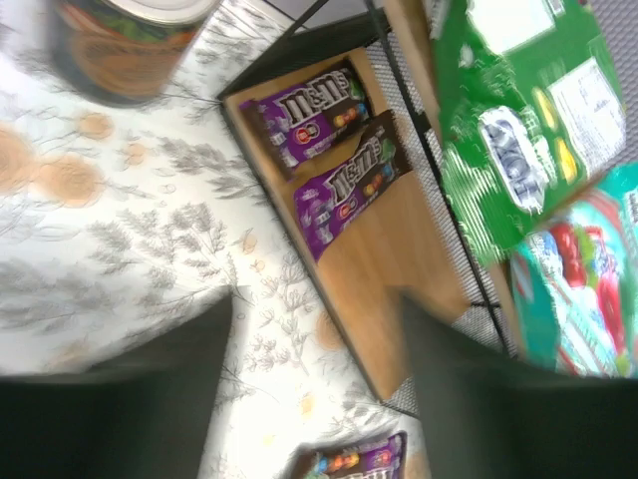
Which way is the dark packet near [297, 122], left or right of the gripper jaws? Left, I think.
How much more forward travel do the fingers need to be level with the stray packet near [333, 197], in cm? Estimated 13.7 cm.
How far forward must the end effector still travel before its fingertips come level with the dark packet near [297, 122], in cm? Something like 17.7 cm.
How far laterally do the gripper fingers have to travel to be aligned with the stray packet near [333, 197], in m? Around 0.011 m to the right.
